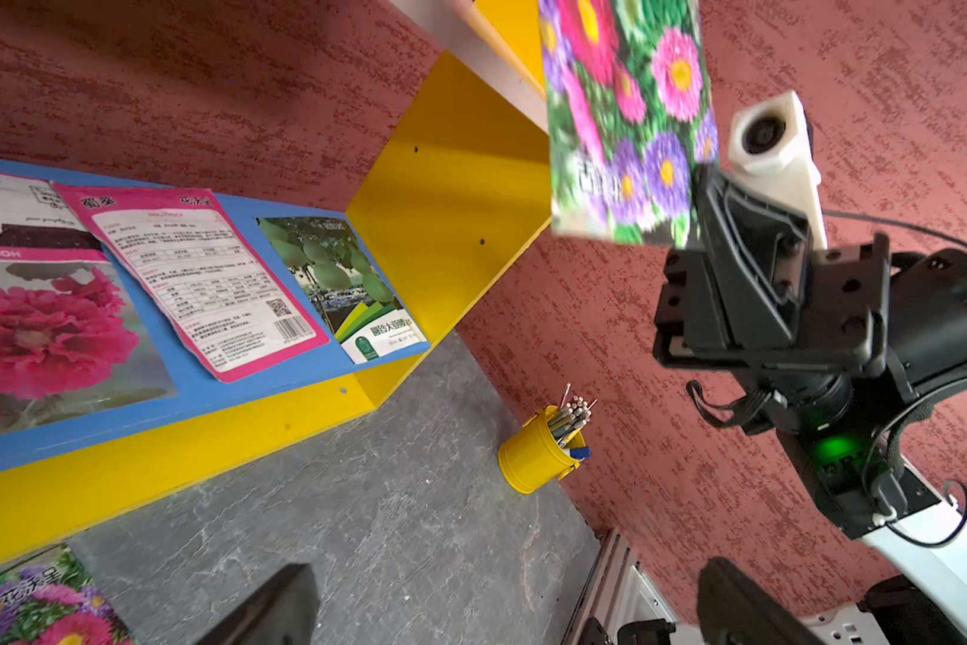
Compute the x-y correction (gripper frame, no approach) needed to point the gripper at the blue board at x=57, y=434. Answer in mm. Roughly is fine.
Left: 232 mm, down: 40 mm
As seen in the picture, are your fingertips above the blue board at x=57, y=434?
No
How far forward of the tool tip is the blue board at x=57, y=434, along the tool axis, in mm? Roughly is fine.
105 mm
